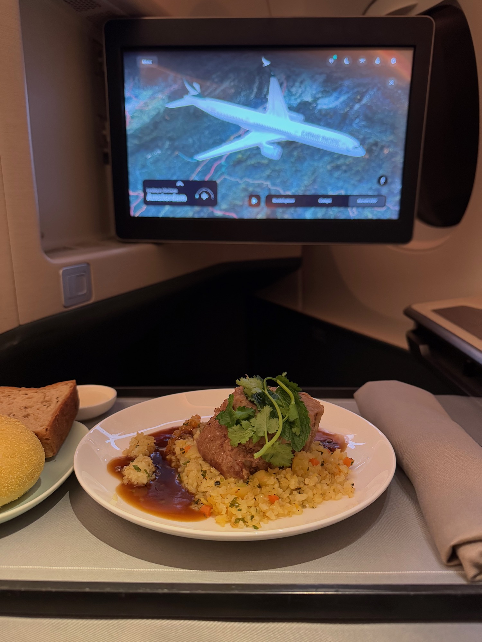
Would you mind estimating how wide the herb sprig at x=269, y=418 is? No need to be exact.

around 69 millimeters

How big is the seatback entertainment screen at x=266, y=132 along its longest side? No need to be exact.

around 371 millimeters

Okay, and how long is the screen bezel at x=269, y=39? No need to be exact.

around 405 millimeters

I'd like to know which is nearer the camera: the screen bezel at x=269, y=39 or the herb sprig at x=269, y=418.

the herb sprig

